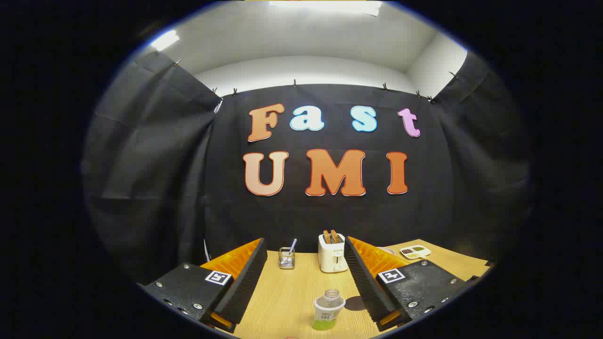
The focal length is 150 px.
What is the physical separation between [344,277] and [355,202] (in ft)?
1.60

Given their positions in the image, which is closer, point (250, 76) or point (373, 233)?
point (373, 233)

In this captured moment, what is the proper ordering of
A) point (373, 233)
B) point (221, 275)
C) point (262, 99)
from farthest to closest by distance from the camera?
point (262, 99), point (373, 233), point (221, 275)

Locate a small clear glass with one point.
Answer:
[286, 258]

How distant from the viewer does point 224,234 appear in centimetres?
84.6

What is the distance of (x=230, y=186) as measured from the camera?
90.5 centimetres

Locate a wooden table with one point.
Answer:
(287, 296)

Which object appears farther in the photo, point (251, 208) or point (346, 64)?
point (346, 64)

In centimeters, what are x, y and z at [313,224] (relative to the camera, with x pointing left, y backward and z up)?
(-4.7, -83.4, -31.6)

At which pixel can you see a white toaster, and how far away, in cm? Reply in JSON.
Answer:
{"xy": [332, 253], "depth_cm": 52.5}

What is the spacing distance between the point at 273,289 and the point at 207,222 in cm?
71.4

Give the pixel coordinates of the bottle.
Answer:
(328, 308)

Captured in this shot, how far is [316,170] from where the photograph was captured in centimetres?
88.6

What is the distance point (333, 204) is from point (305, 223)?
20.2 cm

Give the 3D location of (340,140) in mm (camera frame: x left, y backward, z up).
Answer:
(-218, -931, 253)

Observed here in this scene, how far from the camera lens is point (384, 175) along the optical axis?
0.87m

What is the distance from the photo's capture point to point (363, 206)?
0.84 metres

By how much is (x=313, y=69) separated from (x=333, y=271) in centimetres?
181.6

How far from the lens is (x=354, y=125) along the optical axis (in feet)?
3.12

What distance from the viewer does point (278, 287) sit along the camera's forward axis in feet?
1.34

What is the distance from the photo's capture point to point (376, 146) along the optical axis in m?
0.91
